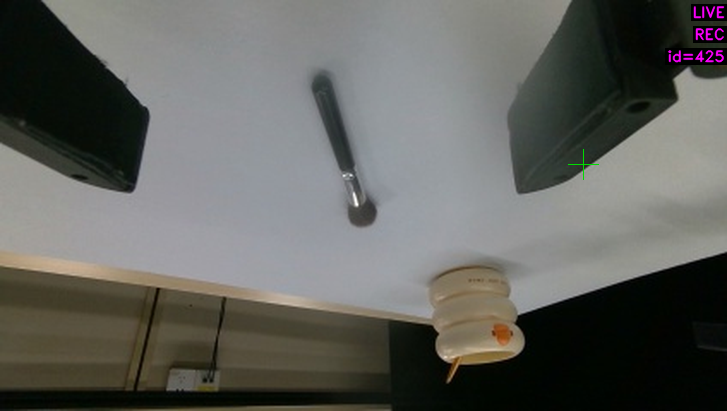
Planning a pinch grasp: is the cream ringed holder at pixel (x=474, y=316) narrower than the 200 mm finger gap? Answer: Yes.
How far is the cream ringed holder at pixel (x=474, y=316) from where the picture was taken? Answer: 423 mm.
